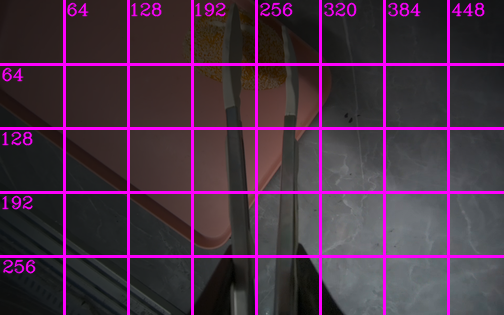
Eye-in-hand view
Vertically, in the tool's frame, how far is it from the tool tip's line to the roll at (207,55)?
8.9 cm up
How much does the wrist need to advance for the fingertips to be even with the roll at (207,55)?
roughly 12.8 cm
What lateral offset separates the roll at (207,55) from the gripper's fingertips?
5.1 cm left
